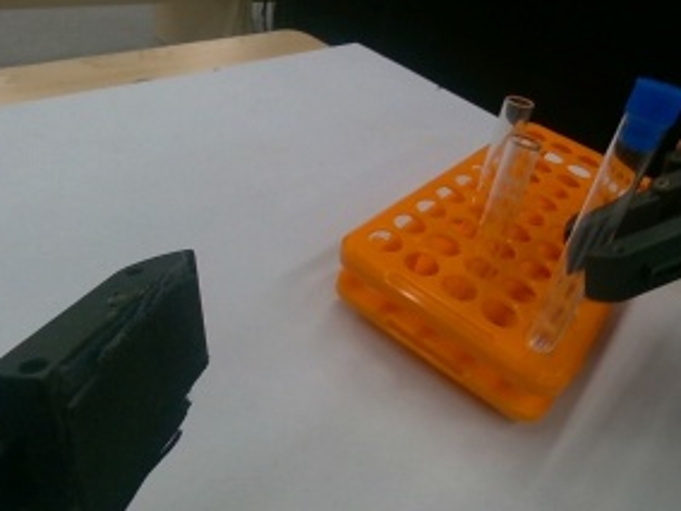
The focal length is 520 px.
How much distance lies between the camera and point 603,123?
98.7 centimetres

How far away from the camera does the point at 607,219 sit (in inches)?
6.97

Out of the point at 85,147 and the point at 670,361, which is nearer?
the point at 670,361

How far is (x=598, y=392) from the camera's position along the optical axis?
271 millimetres

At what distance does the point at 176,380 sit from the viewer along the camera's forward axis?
85 millimetres

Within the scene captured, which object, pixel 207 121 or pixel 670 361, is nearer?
pixel 670 361

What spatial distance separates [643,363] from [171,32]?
86.44 inches

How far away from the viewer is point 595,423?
255mm

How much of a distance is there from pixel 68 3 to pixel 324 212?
1477 mm

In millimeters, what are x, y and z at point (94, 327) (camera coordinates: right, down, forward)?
(-31, 9, 70)

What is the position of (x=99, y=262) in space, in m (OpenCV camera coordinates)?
(-0.127, 0.004, 0.291)

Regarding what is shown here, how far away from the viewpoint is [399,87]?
53.6 cm

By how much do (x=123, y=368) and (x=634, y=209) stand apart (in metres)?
0.189

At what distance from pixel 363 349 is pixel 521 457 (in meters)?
0.093

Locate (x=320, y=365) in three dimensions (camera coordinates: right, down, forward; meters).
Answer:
(-0.009, 0.055, 0.259)

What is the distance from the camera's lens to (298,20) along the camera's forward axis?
1445mm

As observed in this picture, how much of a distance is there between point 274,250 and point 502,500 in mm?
184

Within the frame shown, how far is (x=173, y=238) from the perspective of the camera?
31.4 cm

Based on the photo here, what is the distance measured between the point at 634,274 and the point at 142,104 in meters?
0.381

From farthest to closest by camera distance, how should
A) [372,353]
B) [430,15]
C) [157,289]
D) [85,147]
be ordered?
[430,15]
[85,147]
[372,353]
[157,289]

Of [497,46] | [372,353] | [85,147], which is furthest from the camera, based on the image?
[497,46]

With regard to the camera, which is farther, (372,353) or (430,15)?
(430,15)

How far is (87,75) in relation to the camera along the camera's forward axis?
489mm
